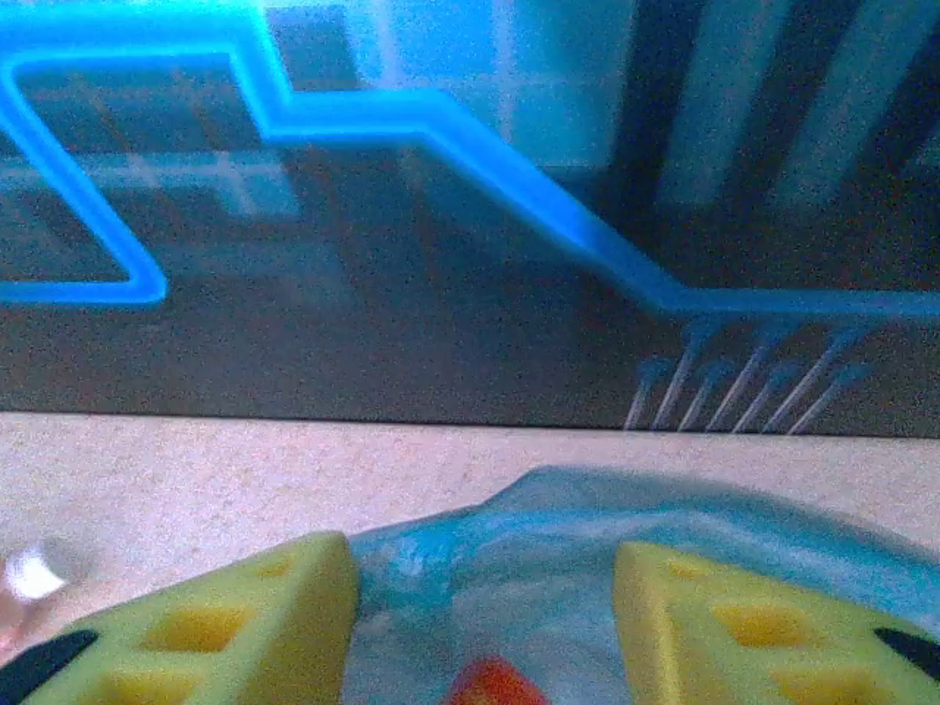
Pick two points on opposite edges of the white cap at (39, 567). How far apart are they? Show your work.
Actual span ≈ 3.1 cm
Endpoints: (30, 547), (51, 593)
Span in pixels = √((51 - 30)² + (593 - 547)²) = 51 px
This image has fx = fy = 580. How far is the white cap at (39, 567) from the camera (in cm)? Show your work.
Depth = focal length · actual span / span in pixels = 580 · 3.1 / 51 = 35.3 cm
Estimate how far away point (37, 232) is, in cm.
27.1
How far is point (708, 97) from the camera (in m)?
0.189
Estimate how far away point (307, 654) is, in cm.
7.2
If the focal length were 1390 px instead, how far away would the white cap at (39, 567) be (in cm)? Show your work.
Depth = focal length · actual span / span in pixels = 1390 · 3.1 / 51 = 84.5 cm
